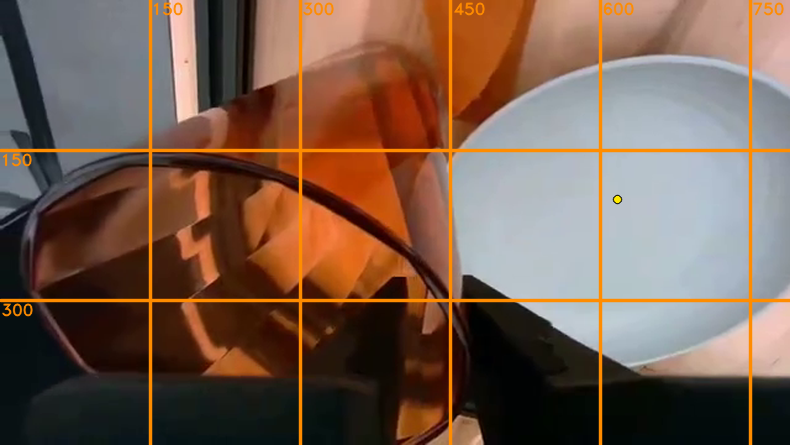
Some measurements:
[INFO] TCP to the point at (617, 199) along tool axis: 11.3 cm
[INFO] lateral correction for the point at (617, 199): Right
